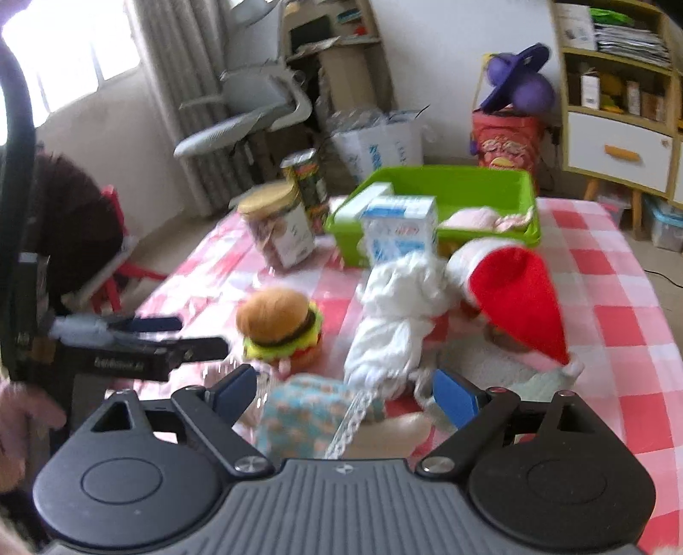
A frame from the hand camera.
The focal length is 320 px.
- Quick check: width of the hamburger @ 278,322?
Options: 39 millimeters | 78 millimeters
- 78 millimeters
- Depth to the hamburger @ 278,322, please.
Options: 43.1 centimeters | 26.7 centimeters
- 26.7 centimeters
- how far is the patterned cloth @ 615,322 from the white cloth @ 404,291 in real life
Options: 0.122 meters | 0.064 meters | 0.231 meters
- 0.231 meters
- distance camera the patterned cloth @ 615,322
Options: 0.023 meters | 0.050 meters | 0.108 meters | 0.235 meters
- 0.235 meters
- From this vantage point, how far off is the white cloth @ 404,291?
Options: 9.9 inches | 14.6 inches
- 9.9 inches
